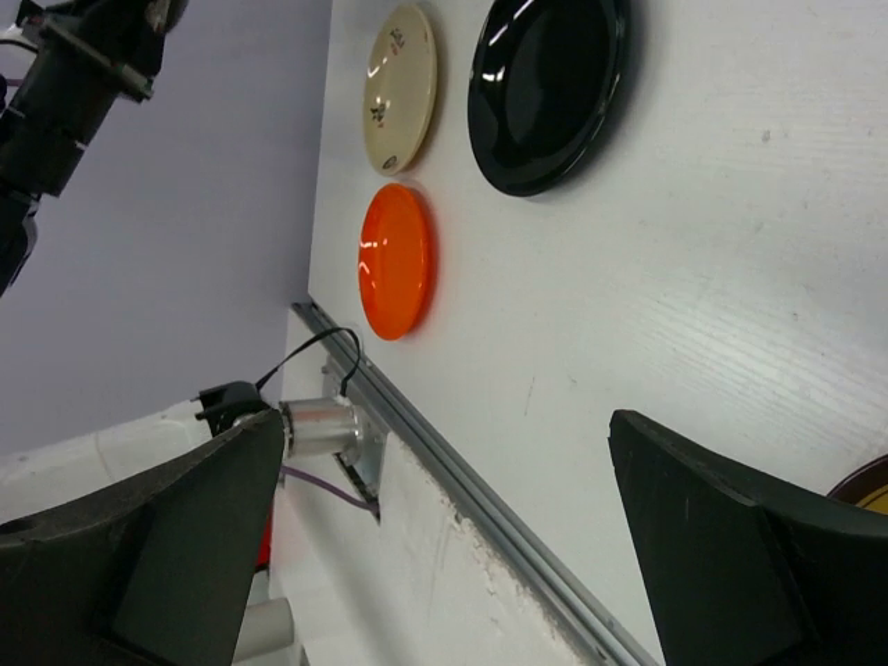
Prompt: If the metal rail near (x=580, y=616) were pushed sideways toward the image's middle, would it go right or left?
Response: Left.

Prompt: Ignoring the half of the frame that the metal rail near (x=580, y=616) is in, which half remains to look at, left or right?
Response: Left.

